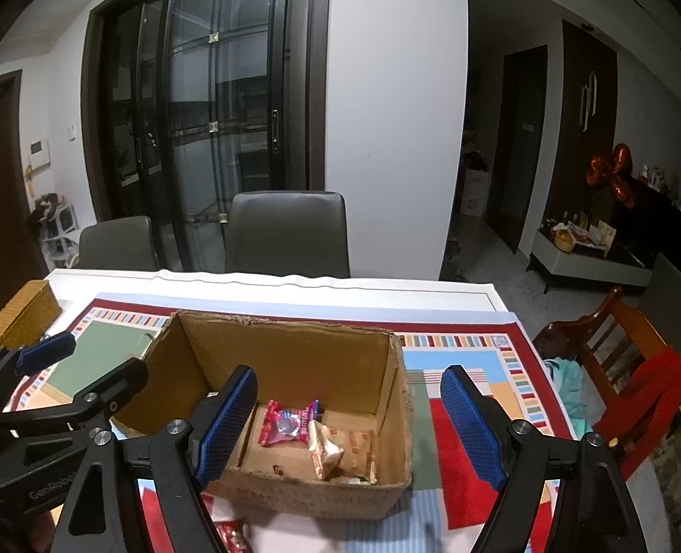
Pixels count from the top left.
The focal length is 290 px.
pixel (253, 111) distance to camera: 1164 millimetres
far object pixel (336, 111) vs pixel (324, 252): pixel (336, 111)
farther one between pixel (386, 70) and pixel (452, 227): pixel (452, 227)
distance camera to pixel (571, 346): 541 millimetres
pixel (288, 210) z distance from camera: 828 millimetres
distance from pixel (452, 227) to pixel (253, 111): 2357 millimetres
